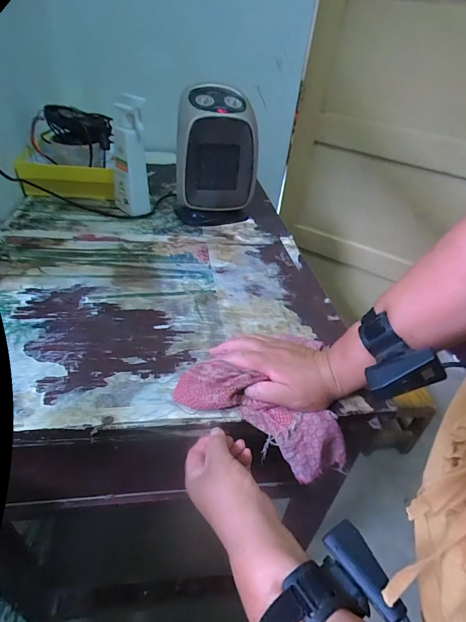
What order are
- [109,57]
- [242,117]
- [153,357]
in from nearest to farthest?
[153,357]
[242,117]
[109,57]

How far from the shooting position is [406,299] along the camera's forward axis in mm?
367

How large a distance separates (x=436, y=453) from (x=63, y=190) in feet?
3.098

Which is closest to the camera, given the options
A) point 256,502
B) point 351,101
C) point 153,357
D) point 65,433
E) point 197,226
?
point 256,502

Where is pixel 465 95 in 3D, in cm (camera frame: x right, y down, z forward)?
(81.1, -75.1, 123.4)

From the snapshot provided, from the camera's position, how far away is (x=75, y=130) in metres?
0.933

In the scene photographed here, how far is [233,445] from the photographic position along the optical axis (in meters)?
0.406

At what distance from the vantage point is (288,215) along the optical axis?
67.36 inches

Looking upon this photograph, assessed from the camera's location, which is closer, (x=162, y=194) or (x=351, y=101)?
(x=162, y=194)

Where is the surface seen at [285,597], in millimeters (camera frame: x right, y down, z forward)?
(38, 206, 255)

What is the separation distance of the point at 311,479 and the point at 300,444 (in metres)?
0.050

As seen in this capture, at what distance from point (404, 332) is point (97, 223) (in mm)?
701

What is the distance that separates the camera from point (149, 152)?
1.373 metres

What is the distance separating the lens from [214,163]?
798 mm

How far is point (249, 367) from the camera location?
0.421 meters

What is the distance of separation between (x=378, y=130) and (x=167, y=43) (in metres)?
0.885

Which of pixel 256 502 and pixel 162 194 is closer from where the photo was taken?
pixel 256 502

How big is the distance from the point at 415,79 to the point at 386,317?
1.424 m

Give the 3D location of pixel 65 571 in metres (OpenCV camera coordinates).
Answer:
(-0.406, 0.631, 0.858)

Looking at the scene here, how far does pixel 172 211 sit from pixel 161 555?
0.890m

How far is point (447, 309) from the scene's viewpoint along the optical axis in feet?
1.108

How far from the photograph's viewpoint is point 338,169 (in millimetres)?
1607

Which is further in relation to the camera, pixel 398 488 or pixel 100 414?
pixel 398 488
